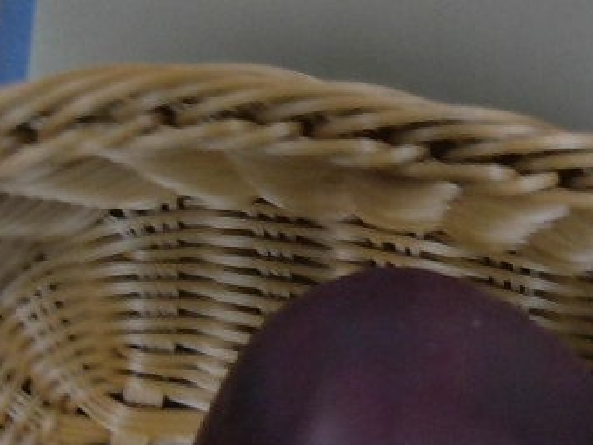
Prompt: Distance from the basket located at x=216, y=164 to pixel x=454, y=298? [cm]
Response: 6.6cm

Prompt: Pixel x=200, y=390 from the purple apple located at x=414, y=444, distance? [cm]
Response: 12.1cm

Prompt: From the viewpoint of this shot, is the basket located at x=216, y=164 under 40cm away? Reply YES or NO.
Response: YES

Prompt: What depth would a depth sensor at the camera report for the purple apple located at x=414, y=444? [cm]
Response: 11.6cm

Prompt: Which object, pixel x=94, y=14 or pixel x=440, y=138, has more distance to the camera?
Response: pixel x=94, y=14

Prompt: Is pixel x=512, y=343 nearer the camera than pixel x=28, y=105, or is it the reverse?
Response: pixel x=512, y=343

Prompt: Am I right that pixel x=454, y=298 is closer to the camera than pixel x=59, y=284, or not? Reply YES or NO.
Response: YES

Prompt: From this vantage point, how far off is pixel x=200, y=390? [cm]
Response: 22.8cm

